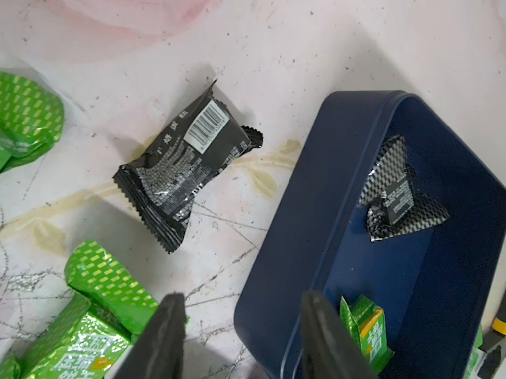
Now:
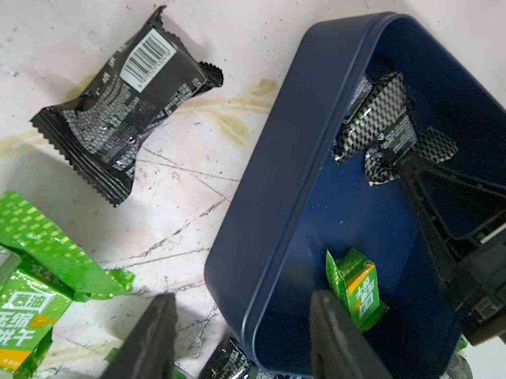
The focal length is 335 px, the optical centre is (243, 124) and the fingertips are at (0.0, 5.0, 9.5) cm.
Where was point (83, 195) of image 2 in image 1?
[138, 243]
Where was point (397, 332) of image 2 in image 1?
[403, 377]
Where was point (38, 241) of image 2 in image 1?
[110, 285]
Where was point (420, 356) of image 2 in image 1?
out of view
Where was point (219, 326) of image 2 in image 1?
[245, 371]
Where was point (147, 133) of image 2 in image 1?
[201, 188]
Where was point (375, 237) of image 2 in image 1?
[380, 285]
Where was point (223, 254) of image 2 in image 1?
[252, 298]
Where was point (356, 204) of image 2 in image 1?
[364, 253]
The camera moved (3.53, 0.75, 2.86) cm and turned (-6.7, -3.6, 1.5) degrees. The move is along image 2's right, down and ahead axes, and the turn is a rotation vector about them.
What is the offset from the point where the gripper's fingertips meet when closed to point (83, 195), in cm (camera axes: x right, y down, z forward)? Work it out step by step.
In image 1: (138, 243)
Lens distortion: small
Corrected for the turn = (138, 243) rotated by (6.7, 3.6, -1.5) degrees = (166, 201)
Shift in x = 166 - 83 = 83 px
Pixels from centre = 166 - 243 = -77 px
Depth = (focal length × move right - pixels from centre × move ahead) / shift = (335 × 3.53 - (-77) × 2.86) / 83 = (1182.55 - (-220.22)) / 83 = 1402.77 / 83 = 16.9 cm
Right of the camera ≈ -8.1 cm
Down from the camera ≈ 3.4 cm
From the fingertips = (right, down, depth) - fingertips = (-8.1, 3.4, 16.9) - (0.0, 5.0, 9.5) = (-8.1, -1.6, 7.4) cm
Would closing now pinch that exact spot? no
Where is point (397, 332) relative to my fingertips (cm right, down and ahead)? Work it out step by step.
In image 1: (403, 377)
Lens distortion: small
Corrected for the turn = (403, 377) rotated by (6.7, 3.6, -1.5) degrees = (422, 323)
Shift in x = 422 - 397 = 25 px
Pixels from centre = 422 - 243 = 179 px
Depth = (focal length × move right - pixels from centre × move ahead) / shift = (335 × 3.53 - 179 × 2.86) / 25 = (1182.55 - 511.94) / 25 = 670.61 / 25 = 26.8 cm
Right of the camera ≈ 12.3 cm
Down from the camera ≈ 15.7 cm
From the fingertips = (right, down, depth) - fingertips = (12.3, 15.7, 26.8) - (0.0, 5.0, 9.5) = (12.3, 10.7, 17.3) cm
Would closing now pinch that exact spot? no
